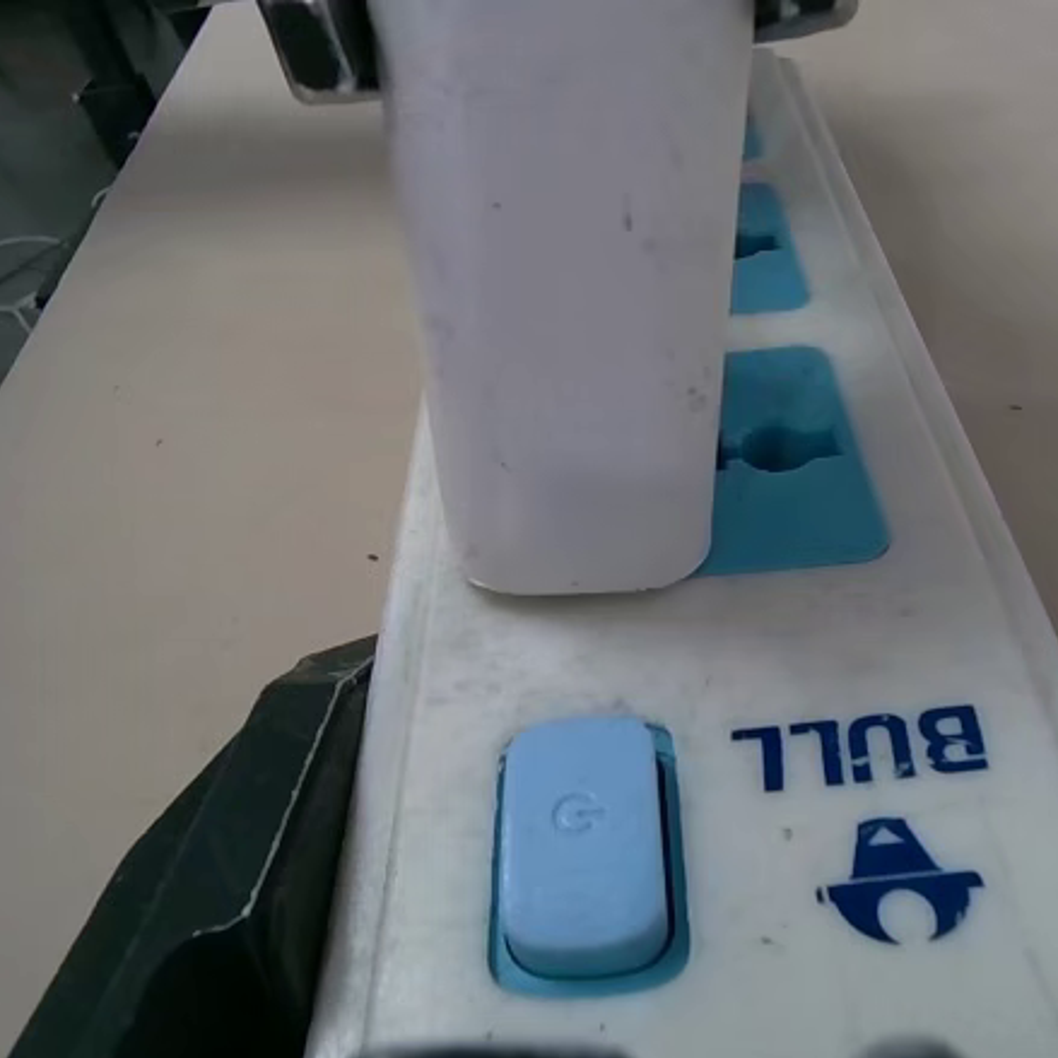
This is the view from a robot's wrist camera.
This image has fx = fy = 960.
I'd like to know the width of the blue switch near (577, 844). [millimetres] Answer: roughly 11 mm
Find the real distance, not the image one, between the blue switch near (577, 844) and the power strip near (830, 603). [millimetres] Answer: roughly 29 mm
How long is the blue switch near (577, 844), as best you can tell, in millimetres? Answer: roughly 18 mm
